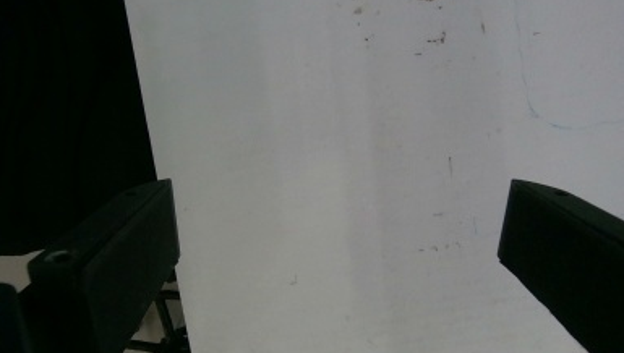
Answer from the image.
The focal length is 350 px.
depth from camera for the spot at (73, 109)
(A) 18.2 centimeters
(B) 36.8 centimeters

B

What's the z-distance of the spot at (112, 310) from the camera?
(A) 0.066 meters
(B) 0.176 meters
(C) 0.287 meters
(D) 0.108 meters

A

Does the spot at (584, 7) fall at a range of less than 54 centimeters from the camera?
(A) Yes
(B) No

A

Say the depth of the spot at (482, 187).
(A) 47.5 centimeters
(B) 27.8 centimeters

B

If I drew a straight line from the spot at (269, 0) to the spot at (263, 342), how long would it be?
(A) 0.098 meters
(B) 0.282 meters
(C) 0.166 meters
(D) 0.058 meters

B

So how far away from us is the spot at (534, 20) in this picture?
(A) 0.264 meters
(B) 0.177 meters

A

